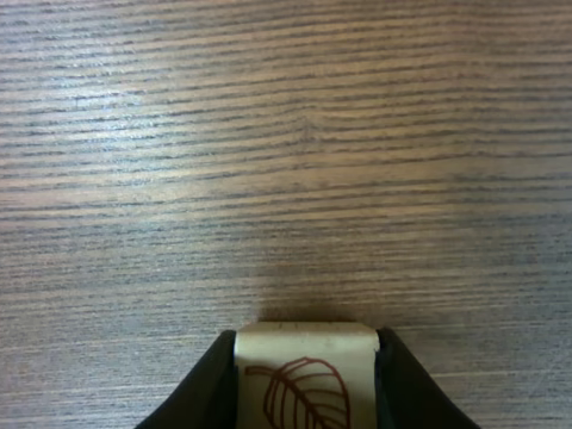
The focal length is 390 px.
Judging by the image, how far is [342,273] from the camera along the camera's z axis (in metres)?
0.107

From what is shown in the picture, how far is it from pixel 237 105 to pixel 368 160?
0.125 ft

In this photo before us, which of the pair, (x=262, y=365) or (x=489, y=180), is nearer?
(x=262, y=365)

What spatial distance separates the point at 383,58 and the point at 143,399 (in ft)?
0.394

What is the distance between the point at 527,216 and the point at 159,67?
0.350 ft

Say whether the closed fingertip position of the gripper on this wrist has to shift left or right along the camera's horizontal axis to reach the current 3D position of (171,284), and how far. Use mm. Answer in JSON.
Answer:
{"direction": "left", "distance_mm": 38}

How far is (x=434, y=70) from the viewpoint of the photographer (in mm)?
98

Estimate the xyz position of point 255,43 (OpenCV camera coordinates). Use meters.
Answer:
(-0.008, -0.045, 0.102)

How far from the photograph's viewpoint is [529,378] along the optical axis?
0.347ft

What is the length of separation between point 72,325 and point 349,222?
0.088 metres

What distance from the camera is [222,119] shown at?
105 mm

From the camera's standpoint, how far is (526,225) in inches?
3.95

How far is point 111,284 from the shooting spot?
11.5cm

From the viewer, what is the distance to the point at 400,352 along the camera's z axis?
3.09 inches

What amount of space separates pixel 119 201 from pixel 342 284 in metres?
0.067

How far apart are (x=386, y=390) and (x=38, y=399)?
111 millimetres

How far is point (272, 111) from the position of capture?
0.340 ft

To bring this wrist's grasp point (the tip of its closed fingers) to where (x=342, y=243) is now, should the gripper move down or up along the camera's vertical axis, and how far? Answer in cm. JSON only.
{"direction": "up", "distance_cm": 2.6}

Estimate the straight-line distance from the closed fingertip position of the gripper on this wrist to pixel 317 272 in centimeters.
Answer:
2.2

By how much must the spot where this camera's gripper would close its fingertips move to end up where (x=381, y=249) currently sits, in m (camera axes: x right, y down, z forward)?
(0.022, -0.024, 0.010)

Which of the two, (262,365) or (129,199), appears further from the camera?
(129,199)

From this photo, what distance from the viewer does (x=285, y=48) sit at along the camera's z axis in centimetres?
10.1

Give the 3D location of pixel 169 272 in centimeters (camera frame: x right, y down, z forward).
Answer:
(-3.3, 1.7, 11.3)

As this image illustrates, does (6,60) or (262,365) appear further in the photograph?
(6,60)

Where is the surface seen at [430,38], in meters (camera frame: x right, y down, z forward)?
(0.037, -0.045, 0.097)
